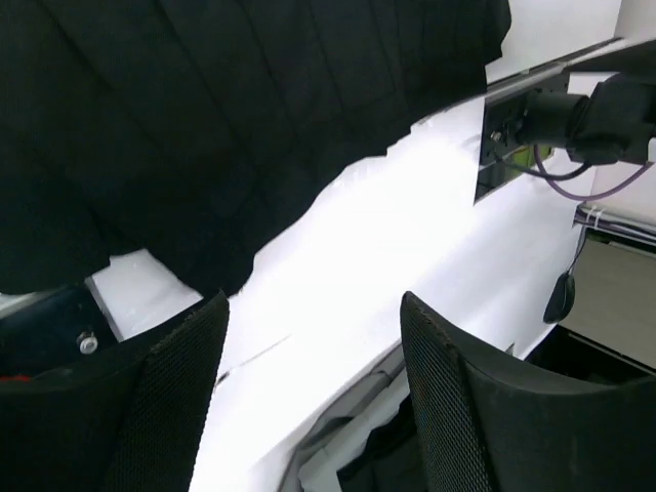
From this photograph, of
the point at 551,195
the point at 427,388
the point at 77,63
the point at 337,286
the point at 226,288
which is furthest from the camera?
the point at 551,195

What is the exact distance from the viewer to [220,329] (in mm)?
139

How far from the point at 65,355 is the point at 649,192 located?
34.67 inches

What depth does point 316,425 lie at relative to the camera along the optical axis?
0.44 meters

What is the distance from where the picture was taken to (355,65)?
0.943 feet

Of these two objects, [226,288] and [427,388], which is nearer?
[427,388]

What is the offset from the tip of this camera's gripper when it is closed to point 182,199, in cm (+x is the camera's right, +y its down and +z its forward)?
(-8.2, -4.7, 9.5)

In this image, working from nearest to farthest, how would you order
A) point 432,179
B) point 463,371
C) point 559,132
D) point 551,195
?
point 463,371 → point 432,179 → point 559,132 → point 551,195

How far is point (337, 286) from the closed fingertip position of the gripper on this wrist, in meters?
0.24

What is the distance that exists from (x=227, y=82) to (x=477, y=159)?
32.4 cm

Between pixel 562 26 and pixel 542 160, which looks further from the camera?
pixel 542 160

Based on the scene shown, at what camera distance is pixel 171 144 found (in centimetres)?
23.0

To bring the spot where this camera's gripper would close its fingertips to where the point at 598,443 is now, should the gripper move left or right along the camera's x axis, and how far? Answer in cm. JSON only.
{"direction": "right", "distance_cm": 3.6}

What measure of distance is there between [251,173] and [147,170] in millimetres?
66

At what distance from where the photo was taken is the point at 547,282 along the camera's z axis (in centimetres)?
78.8

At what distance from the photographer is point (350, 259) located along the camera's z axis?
382 mm

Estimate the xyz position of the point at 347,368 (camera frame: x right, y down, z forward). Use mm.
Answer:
(22, 131, 446)

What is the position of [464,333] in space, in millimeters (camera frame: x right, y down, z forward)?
(34, 21, 99)

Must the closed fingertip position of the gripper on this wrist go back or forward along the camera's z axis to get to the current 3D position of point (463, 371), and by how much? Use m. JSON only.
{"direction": "back", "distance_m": 0.072}

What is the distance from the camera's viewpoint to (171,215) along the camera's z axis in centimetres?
24.3

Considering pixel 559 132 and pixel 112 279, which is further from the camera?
pixel 559 132

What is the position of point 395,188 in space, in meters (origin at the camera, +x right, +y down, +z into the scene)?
(0.064, -0.059, 0.386)

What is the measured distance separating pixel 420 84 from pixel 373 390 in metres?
0.33

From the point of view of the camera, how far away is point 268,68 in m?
0.25

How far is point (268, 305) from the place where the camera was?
33.6 centimetres

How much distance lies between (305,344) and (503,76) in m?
0.36

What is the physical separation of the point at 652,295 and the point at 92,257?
432.1 cm
